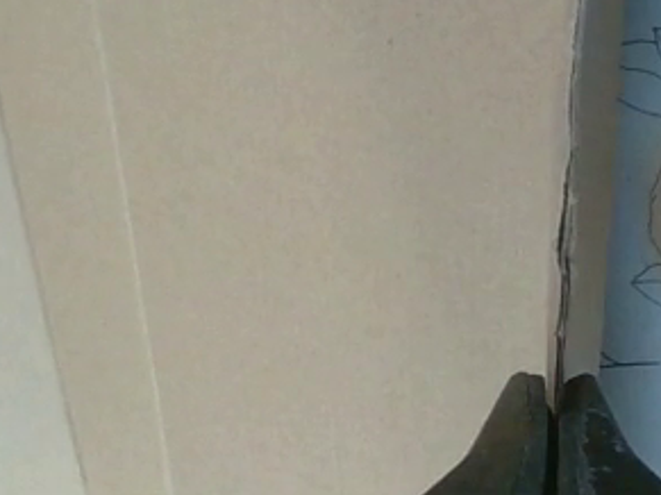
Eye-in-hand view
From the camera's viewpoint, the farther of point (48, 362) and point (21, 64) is point (48, 362).
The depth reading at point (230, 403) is 29.5 centimeters.
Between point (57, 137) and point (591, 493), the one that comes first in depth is point (591, 493).
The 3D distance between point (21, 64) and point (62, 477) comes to 14.2 centimeters.
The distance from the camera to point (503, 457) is 10.2 centimeters.
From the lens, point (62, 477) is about 34.8 centimeters away.
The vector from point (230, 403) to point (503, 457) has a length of 19.9 centimeters.
